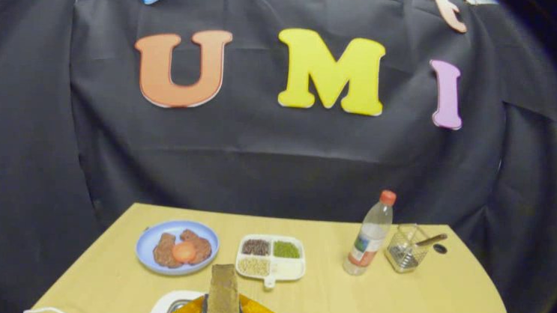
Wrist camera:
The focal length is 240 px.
What is the distance between the camera and the spot at 220,153? -> 75.0 cm, roughly.
Tell me how far into the scene the spot at 55,167 sits, measured from the camera. -> About 52.3 cm from the camera.
What depth does the camera see the spot at 96,46 at? -> It's about 56.4 cm away.
